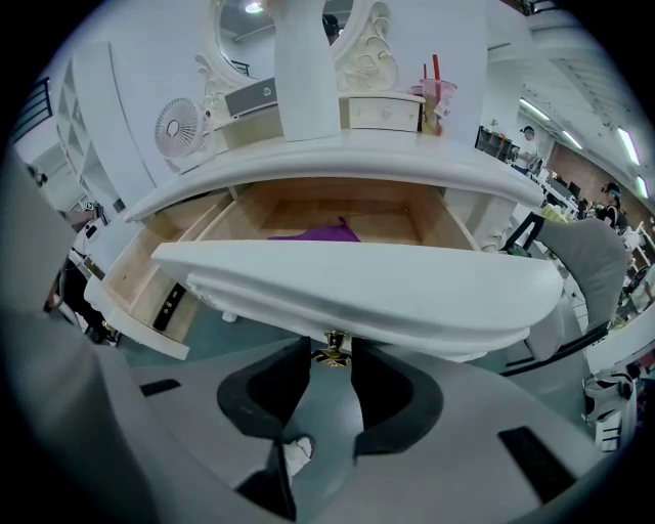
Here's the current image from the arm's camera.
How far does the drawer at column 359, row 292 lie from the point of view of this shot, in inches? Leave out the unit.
3.3
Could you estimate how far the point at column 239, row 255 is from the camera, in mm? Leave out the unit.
105
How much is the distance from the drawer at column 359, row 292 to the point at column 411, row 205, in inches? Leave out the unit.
10.1
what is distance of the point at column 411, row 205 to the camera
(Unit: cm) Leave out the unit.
26.3
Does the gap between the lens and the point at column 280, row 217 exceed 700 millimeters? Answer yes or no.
No
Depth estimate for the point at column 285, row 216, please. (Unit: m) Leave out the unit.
0.303
